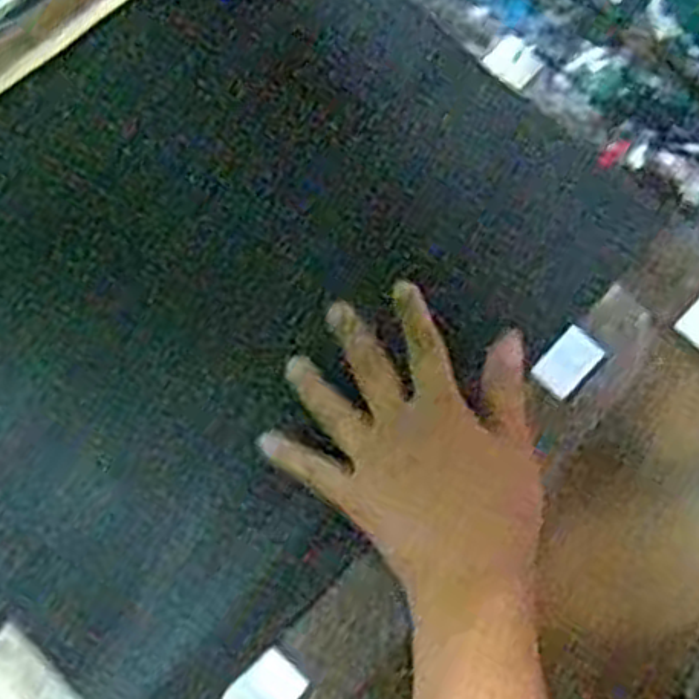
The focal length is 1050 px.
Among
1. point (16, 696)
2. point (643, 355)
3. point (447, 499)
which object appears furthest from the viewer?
point (643, 355)

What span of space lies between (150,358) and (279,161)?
0.157 m

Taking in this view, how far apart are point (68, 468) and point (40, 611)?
3.09 inches

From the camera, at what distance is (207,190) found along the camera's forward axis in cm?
69.7

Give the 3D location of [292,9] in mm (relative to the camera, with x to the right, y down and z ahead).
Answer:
(-40, -241, 724)

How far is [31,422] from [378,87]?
309 millimetres

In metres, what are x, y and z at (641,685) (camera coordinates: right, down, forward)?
(0.163, 0.185, 0.599)

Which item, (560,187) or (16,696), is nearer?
(16,696)

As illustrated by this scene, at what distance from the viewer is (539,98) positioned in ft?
2.306

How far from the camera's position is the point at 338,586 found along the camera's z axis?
617mm

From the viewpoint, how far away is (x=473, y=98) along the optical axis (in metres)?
0.705

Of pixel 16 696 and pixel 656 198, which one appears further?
pixel 656 198

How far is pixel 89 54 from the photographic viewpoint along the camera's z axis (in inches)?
28.29

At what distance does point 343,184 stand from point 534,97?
5.77 inches

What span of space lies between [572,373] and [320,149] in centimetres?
22.4

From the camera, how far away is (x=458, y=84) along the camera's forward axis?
708 millimetres

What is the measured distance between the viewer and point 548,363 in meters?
0.646

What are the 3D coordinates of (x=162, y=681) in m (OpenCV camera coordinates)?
(-0.099, 0.176, 0.600)

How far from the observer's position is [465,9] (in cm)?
71.9

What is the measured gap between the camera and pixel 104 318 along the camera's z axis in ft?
2.172

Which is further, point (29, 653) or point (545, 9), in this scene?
point (545, 9)

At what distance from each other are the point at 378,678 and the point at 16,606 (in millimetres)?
202

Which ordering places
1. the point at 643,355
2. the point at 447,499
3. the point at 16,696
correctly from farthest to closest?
the point at 643,355, the point at 16,696, the point at 447,499
